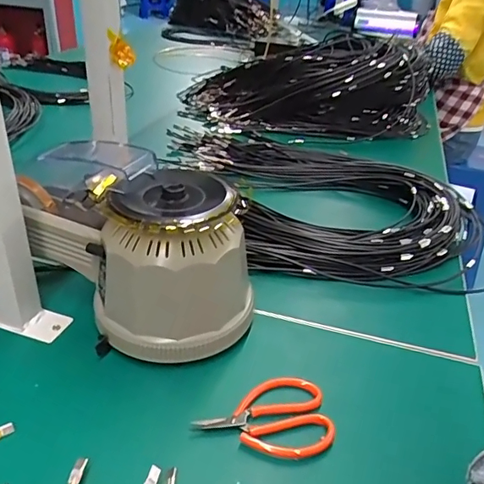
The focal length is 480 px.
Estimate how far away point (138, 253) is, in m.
0.418
